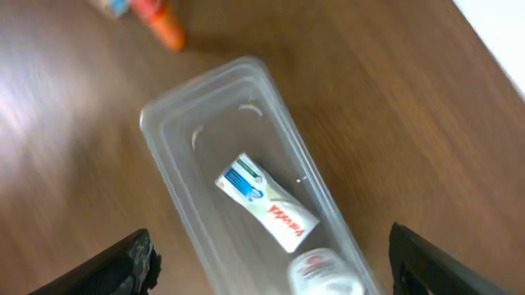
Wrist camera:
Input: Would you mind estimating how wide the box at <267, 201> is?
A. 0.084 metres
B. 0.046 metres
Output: B. 0.046 metres
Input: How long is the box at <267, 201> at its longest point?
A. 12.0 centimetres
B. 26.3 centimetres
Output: A. 12.0 centimetres
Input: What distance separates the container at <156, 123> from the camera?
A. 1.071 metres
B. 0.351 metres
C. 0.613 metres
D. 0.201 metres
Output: B. 0.351 metres
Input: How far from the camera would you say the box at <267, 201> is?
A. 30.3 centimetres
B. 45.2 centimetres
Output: A. 30.3 centimetres
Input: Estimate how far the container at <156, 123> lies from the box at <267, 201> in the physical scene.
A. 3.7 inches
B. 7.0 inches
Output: B. 7.0 inches
